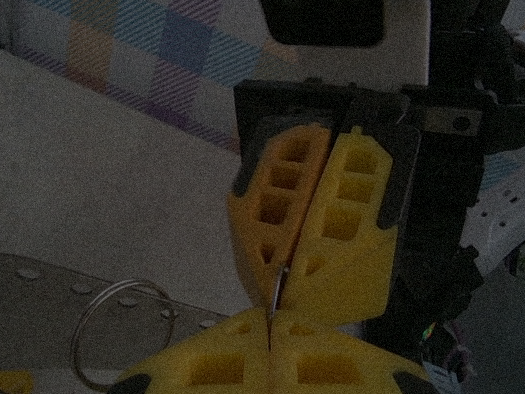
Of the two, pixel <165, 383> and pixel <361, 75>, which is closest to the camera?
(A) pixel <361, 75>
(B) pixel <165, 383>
B
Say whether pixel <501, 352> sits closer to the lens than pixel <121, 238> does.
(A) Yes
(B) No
B
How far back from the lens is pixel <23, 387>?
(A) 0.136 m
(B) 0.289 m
B
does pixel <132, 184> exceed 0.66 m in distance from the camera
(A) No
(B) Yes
A
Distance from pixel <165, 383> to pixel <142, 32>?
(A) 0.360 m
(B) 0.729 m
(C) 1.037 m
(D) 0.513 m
B
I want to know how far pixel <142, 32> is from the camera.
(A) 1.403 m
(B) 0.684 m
B
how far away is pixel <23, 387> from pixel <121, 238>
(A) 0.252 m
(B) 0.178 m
B
